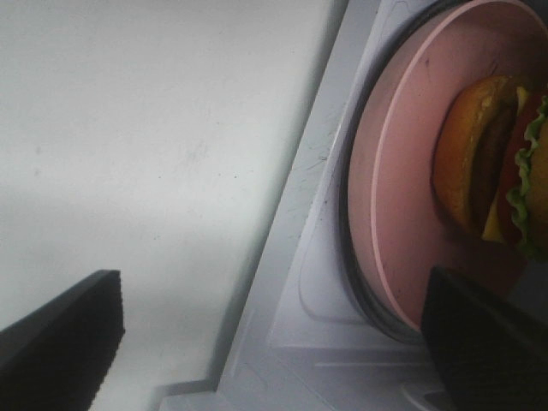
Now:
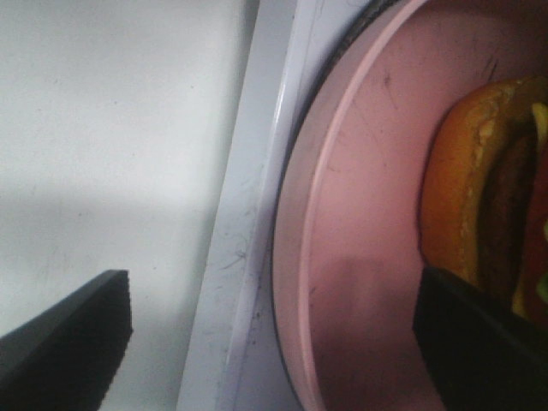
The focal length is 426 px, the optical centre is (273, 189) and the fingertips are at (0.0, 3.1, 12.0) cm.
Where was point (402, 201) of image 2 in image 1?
[424, 145]
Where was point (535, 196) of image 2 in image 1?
[512, 140]
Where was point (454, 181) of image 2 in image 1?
[462, 131]
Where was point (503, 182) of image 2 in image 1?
[493, 134]
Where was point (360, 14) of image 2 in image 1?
[417, 17]
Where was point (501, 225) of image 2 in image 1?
[488, 160]
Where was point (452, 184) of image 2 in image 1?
[461, 133]
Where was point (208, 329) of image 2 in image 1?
[291, 207]
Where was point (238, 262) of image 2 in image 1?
[320, 163]
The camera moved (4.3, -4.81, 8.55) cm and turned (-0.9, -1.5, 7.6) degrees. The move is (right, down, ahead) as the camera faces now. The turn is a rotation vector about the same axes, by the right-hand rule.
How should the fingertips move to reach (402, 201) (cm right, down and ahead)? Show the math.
Match in image 1: (424, 145)
Lens distortion: small
Without the rotation = (424, 145) rotated by (0.9, 1.5, -7.6) degrees = (429, 117)
Parallax in y = 117 - 201 = -84 px
Pixels from centre = 117 - 189 = -72 px
Depth = (focal length * move down - pixels from centre * move ahead) / parallax = (426 * (-4.81) - (-72) * 8.55) / (-84) = (-2049.06 - (-615.6)) / (-84) = -1433.46 / (-84) = 17.1 cm
Right of the camera = (x - centre x) * depth / focal length = (402 - 273) * 17.1 / 426 = 5.2 cm
Down from the camera = (y - centre y) * depth / focal length = (201 - 189) * 17.1 / 426 = 0.5 cm
From the fingertips = (right, down, depth) - fingertips = (5.2, 0.5, 17.1) - (0.0, 3.1, 12.0) = (5.2, -2.6, 5.1) cm
If I closed now, would that point be between the fingertips? no
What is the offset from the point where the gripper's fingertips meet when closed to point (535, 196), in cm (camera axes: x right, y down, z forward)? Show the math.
Match in image 1: (512, 140)
Lens distortion: small
Without the rotation = (512, 140) rotated by (0.9, 1.5, -7.6) degrees = (518, 100)
Parallax in y = 100 - 196 = -96 px
Pixels from centre = 100 - 189 = -89 px
Depth = (focal length * move down - pixels from centre * move ahead) / parallax = (426 * (-4.81) - (-89) * 8.55) / (-96) = (-2049.06 - (-760.95)) / (-96) = -1288.11 / (-96) = 13.4 cm
Right of the camera = (x - centre x) * depth / focal length = (535 - 273) * 13.4 / 426 = 8.2 cm
Down from the camera = (y - centre y) * depth / focal length = (196 - 189) * 13.4 / 426 = 0.2 cm
From the fingertips = (right, down, depth) - fingertips = (8.2, 0.2, 13.4) - (0.0, 3.1, 12.0) = (8.2, -2.9, 1.4) cm
If I closed now, would that point be between the fingertips? no
